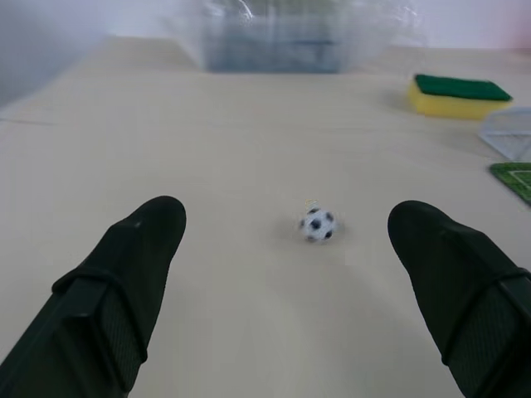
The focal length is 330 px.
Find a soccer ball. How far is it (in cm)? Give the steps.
Location: (318, 227)
Opposite edges: (307, 240), (329, 212)
Span in the image = √((329 − 307)² + (240 − 212)²) = 36 px
True span ≈ 2.5 cm
Distance from the camera = focal length × true span ÷ span in the image = 330 × 2.5 ÷ 36 = 22.9 cm
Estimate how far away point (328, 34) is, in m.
0.488
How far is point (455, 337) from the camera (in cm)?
7.1
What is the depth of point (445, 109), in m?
0.398
